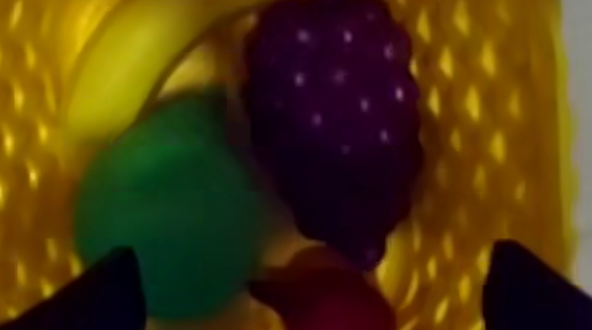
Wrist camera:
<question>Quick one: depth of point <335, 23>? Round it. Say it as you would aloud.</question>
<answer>seven inches</answer>
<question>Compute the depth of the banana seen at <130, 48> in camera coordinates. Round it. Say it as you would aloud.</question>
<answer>seven inches</answer>
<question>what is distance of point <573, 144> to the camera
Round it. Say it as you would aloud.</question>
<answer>ten inches</answer>
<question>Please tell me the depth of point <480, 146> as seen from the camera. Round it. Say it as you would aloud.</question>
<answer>eight inches</answer>
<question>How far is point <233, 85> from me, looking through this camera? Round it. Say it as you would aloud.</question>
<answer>eight inches</answer>
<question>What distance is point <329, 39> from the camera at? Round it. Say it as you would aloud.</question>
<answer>seven inches</answer>
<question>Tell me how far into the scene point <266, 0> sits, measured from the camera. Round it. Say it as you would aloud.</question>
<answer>eight inches</answer>
